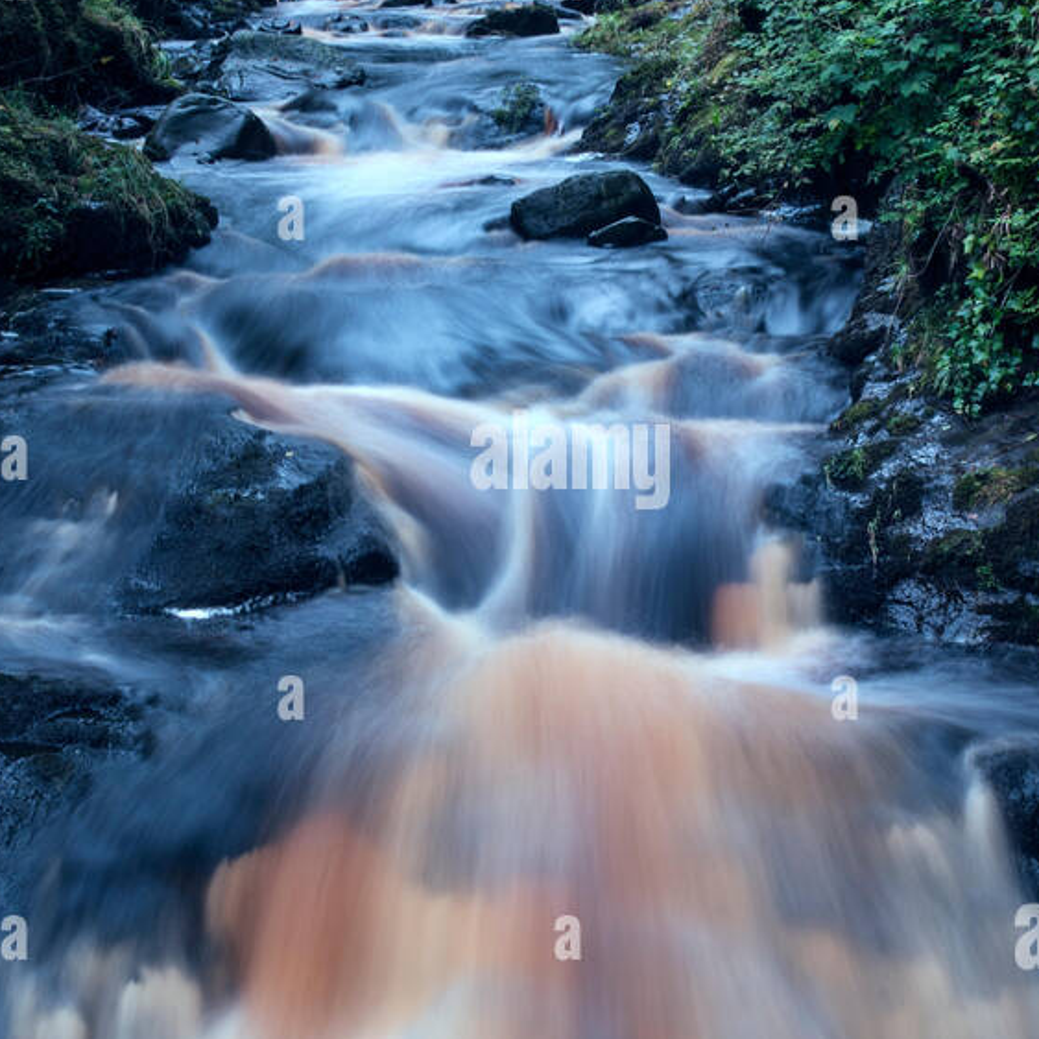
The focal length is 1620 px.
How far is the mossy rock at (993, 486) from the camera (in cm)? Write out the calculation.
Edge pixels: (951, 492), (1034, 480)
Real span ≈ 38.1 cm
Span in the image = √((1034 − 951)² + (492 − 480)²) = 84 px
Distance from the camera = focal length × real span / span in the image = 1620 × 38.1 / 84 = 734.8 cm
